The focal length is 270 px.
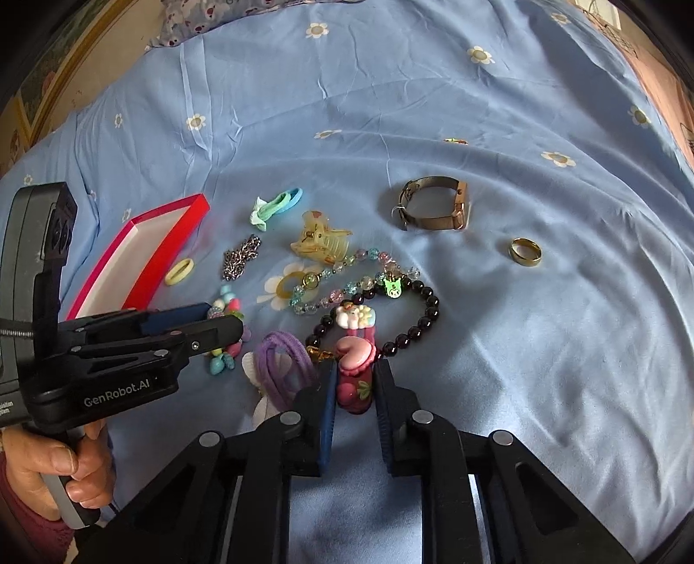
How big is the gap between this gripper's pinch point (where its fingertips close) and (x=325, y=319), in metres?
0.04

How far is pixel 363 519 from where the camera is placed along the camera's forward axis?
0.07 meters

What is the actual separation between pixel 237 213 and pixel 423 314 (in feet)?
0.85

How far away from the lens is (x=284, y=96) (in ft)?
1.32

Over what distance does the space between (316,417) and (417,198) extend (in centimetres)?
18.7

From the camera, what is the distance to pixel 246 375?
13.6cm

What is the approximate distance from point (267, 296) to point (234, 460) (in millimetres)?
135

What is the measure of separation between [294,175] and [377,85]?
0.868 ft

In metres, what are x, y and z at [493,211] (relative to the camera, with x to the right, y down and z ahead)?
(0.108, -0.067, 0.176)

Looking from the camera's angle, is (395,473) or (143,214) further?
(143,214)

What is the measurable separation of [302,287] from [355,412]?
3.86 inches

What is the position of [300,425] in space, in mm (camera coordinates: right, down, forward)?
(-16, 39, 75)

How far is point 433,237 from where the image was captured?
178 mm

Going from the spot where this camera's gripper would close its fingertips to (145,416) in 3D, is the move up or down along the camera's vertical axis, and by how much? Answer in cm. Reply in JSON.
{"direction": "down", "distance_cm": 4.7}

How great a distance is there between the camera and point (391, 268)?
0.542 feet

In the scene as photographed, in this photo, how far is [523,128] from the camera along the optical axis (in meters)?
0.27

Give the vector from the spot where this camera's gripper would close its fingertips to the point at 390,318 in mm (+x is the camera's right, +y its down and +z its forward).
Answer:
(20, -26, 17)

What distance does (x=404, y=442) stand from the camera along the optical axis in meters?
0.07

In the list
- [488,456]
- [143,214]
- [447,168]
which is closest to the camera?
[488,456]

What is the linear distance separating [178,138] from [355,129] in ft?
1.37

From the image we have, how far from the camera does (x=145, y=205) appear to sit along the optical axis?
48.4cm

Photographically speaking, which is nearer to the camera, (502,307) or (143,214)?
(502,307)

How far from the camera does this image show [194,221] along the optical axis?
0.30m

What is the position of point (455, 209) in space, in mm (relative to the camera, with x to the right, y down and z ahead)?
(73, -63, 171)

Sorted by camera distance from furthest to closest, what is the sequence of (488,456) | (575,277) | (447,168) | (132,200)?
(132,200) → (447,168) → (575,277) → (488,456)

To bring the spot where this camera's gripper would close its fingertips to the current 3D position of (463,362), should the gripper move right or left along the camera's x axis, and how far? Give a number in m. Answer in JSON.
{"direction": "right", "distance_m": 0.048}

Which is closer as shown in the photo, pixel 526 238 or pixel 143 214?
pixel 526 238
